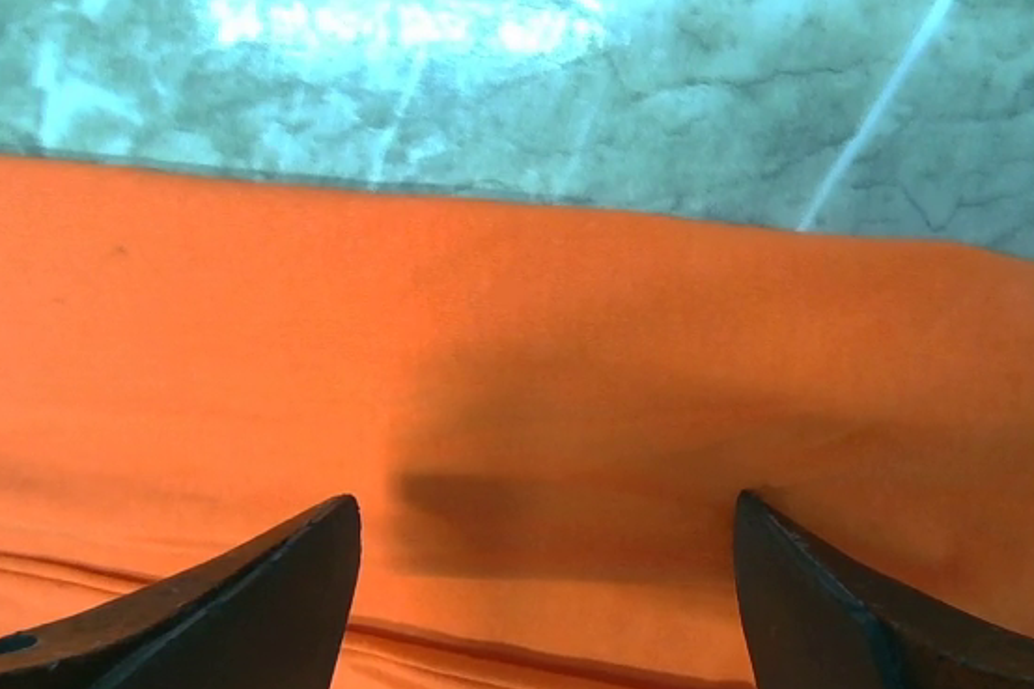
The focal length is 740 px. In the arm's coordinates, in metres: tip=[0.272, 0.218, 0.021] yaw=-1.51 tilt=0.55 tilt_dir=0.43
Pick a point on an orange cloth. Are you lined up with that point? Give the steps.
Orange cloth: at (547, 393)
Where the gripper would land: (553, 497)
Error right in the picture ~ -0.001 m
Error up in the picture ~ 0.024 m
Picture right, in the arm's axes = (cos(yaw), sin(yaw)) = (cos(-1.51), sin(-1.51)) = (0.061, -0.998)
Picture up, in the arm's axes = (-sin(yaw), cos(yaw)) = (0.998, 0.061)
Move = error right * picture right + error up * picture up = -0.001 * (0.061, -0.998) + 0.024 * (0.998, 0.061) = (0.024, 0.002) m
Goal = tip + move = (0.272, 0.218) + (0.024, 0.002) = (0.296, 0.220) m
Length of the move = sqrt(0.024**2 + 0.002**2) = 0.024 m
Lined up (within 0.02 m)? 0.024 >= 0.02, so no
